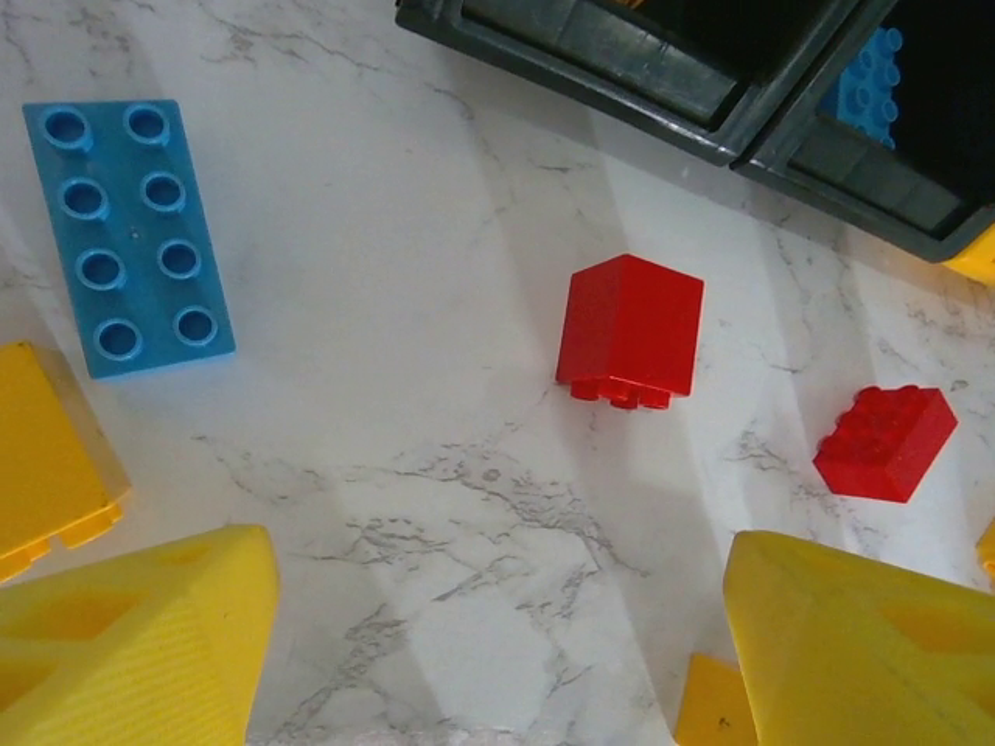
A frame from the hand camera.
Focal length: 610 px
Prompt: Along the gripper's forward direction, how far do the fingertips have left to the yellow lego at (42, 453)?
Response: Approx. 27 millimeters

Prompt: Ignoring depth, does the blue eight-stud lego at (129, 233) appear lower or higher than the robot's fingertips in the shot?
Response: Higher

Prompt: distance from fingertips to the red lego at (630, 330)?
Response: Approx. 105 millimeters

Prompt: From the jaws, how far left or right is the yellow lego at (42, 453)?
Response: 93 millimeters to the left

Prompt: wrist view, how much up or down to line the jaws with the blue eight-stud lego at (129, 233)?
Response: 31 millimeters up

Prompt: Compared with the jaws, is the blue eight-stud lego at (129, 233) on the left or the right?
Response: Left

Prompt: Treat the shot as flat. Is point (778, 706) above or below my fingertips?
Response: Below

